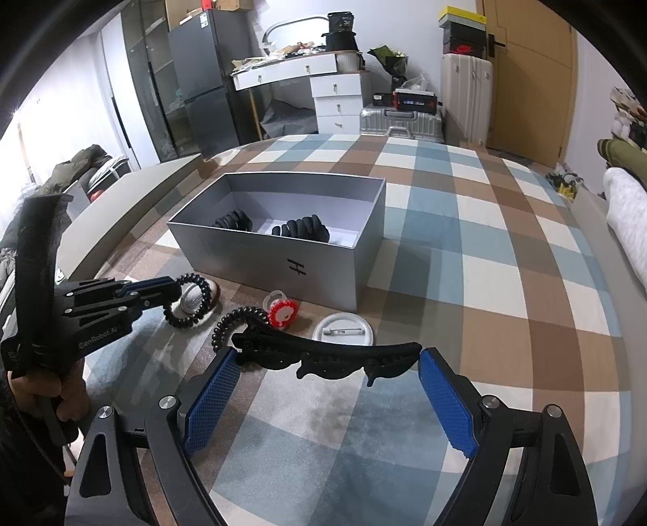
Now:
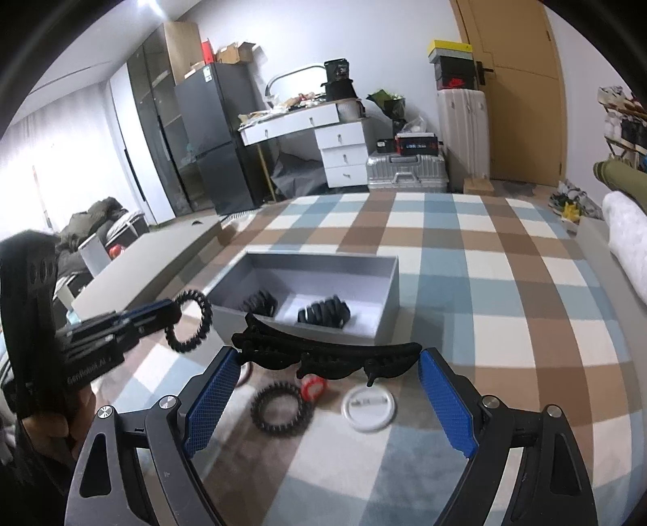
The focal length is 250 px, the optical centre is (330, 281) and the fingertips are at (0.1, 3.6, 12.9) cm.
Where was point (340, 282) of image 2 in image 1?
[321, 204]
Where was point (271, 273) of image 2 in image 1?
[249, 196]
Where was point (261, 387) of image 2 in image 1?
[226, 313]
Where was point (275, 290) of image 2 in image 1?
[251, 212]
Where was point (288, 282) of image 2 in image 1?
[265, 205]
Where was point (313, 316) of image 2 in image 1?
[289, 232]
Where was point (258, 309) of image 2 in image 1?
[231, 227]
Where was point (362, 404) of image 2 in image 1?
[336, 334]
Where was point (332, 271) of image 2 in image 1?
[313, 193]
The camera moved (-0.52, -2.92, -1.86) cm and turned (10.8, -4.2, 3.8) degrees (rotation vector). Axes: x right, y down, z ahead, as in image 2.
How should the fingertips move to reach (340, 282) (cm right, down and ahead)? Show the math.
Match in image 1: (321, 204)
Lens distortion: small
Without the rotation = (321, 204) rotated by (-10.8, 4.2, -3.8) degrees = (336, 253)
Shift in y = 253 - 282 = -29 px
Pixels from centre = 253 - 281 = -28 px
Depth = (focal length * move down - pixels from centre * move ahead) / shift = (250 * (-2.92) - (-28) * (-1.86)) / (-29) = (-730 - 52.08) / (-29) = -782.08 / (-29) = 27.0 cm
Right of the camera = (x - centre x) * depth / focal length = (340 - 330) * 27.0 / 250 = 1.1 cm
Down from the camera = (y - centre y) * depth / focal length = (282 - 281) * 27.0 / 250 = 0.1 cm
From the fingertips = (right, down, depth) - fingertips = (1.1, 0.1, 27.0) - (0.1, 3.6, 12.9) = (1.0, -3.5, 14.1) cm
Would the fingertips close on that exact spot? no
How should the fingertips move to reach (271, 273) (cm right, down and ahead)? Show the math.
Match in image 1: (249, 196)
Lens distortion: too large to triangulate
Depth by eye ≈ 30.0 cm
Right of the camera ≈ -7.3 cm
Down from the camera ≈ -0.9 cm
From the fingertips = (right, down, depth) - fingertips = (-7.3, -0.9, 30.0) - (0.1, 3.6, 12.9) = (-7.4, -4.5, 17.1) cm
Would the fingertips close on that exact spot? no
